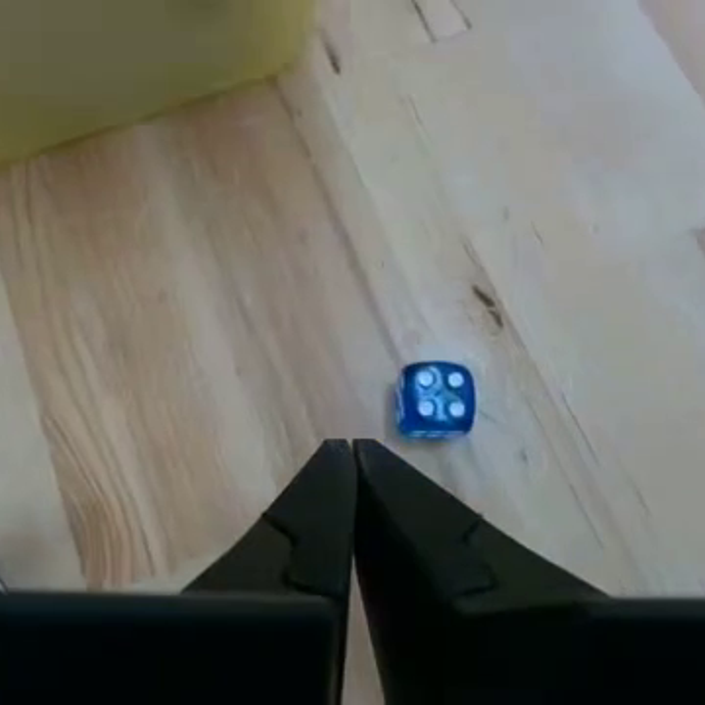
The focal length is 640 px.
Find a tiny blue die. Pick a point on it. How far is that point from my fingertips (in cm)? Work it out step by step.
Where the fingertips would meet: pixel (353, 463), depth ≈ 10.9 cm
Tiny blue die: pixel (435, 392), depth ≈ 12.7 cm
Ahead = object depth - fingertip depth = 12.7 - 10.9 = 1.8 cm
Right of the fingertips ≈ 1.8 cm
Down from the fingertips ≈ -1.1 cm
Distance = √(ahead² + right² + down²) = √(1.8² + 1.8² + (-1.1)²) = 2.8 cm
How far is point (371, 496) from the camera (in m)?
0.084
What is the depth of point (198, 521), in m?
0.131
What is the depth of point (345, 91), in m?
0.160
